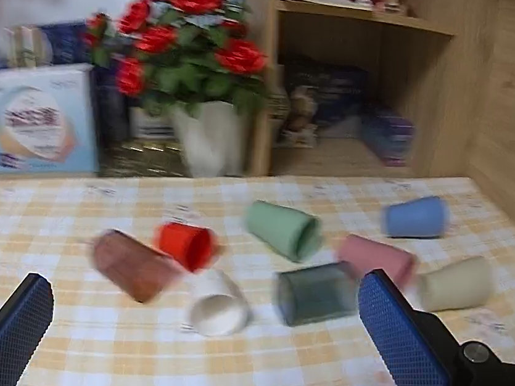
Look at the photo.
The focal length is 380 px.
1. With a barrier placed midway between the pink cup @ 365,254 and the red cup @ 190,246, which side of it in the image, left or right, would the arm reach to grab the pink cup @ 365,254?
Right
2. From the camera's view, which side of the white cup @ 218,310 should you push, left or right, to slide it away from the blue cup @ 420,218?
Right
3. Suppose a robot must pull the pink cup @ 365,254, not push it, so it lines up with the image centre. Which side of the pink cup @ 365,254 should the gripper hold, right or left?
Left
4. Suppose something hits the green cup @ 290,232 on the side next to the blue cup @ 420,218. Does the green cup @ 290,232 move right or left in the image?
Left
